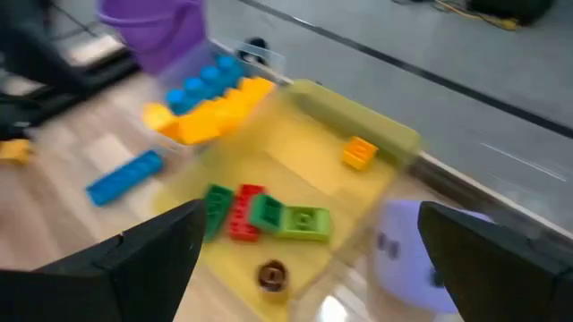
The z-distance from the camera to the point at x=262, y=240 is 33 cm.
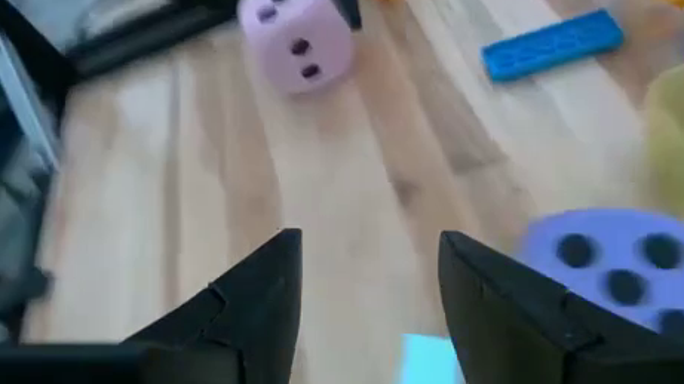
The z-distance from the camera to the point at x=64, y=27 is 61 cm.
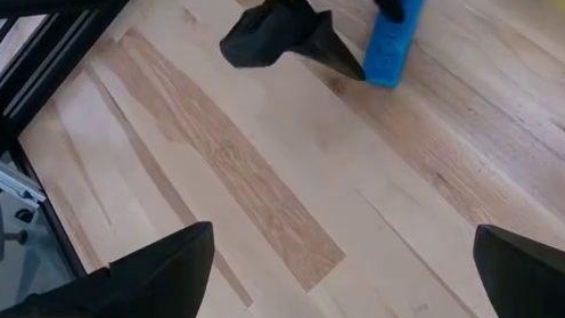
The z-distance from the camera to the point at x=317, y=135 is 33 cm.
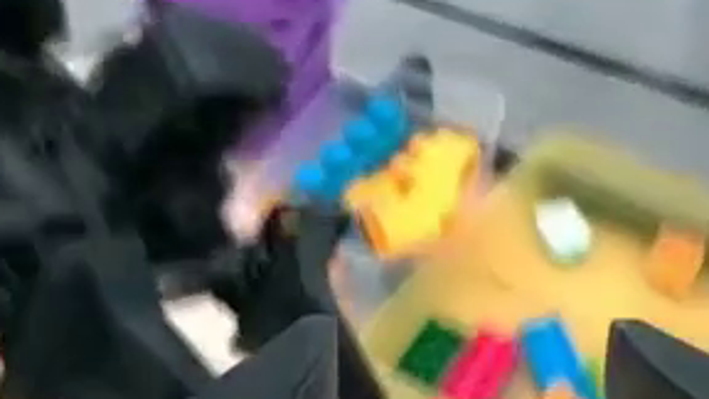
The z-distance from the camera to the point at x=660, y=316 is 56 cm.
